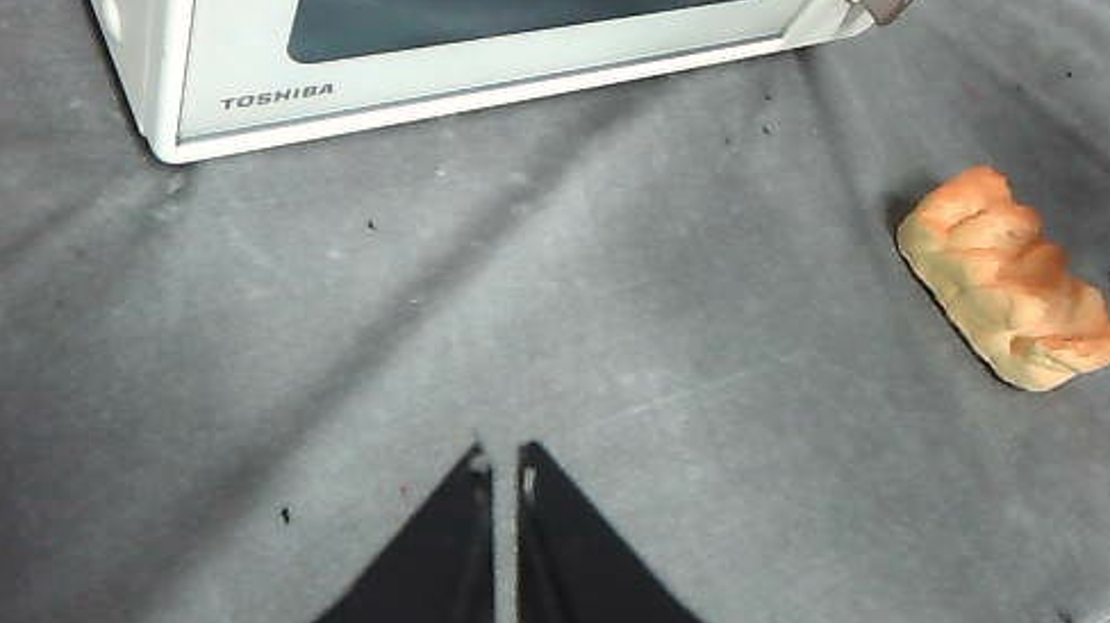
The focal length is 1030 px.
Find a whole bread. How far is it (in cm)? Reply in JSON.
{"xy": [1006, 276], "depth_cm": 46.3}
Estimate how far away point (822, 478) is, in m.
0.422
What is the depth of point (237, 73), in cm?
34.1
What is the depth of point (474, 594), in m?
0.089
